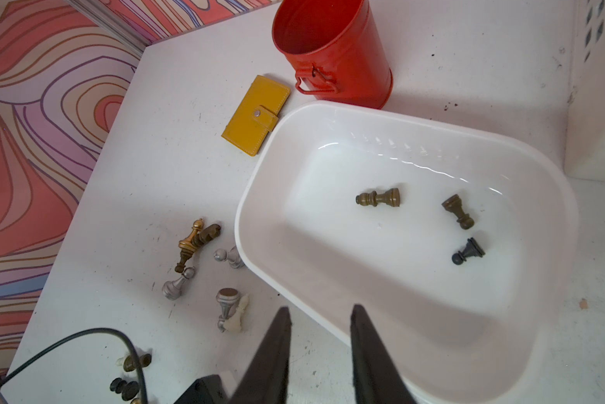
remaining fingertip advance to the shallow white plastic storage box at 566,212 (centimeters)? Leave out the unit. 6.5
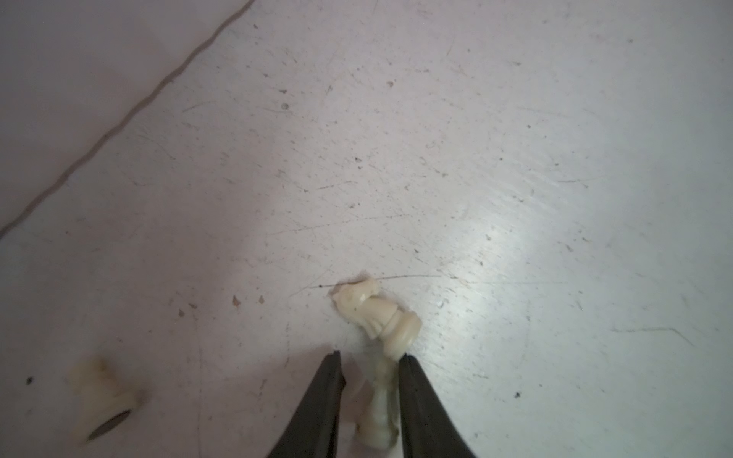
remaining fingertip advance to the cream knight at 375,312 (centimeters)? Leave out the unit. 0.9
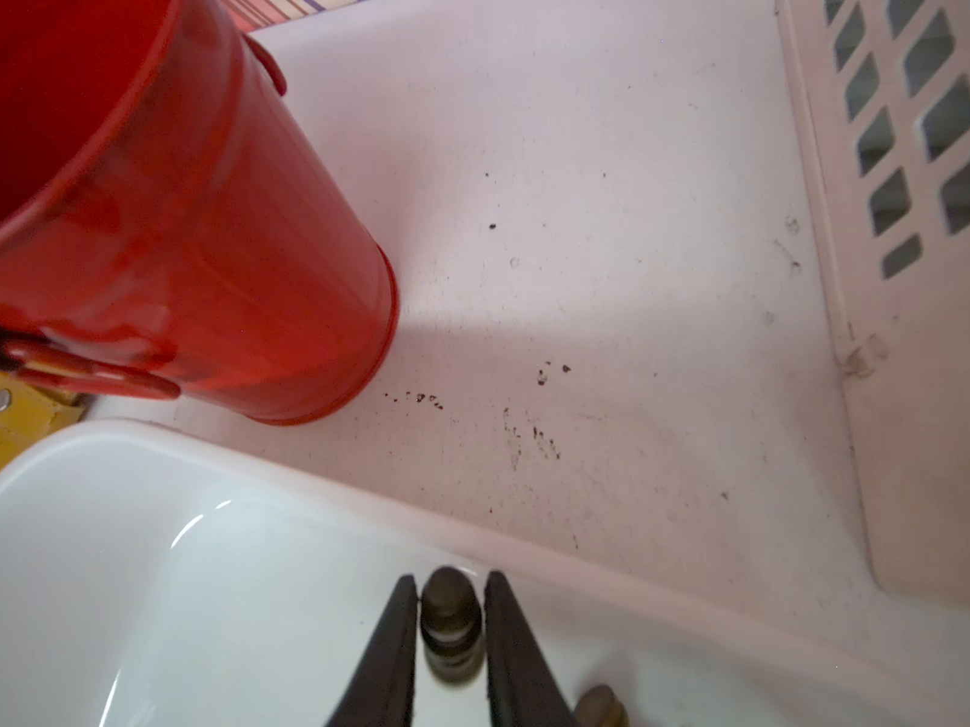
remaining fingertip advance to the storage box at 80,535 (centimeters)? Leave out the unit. 3.4
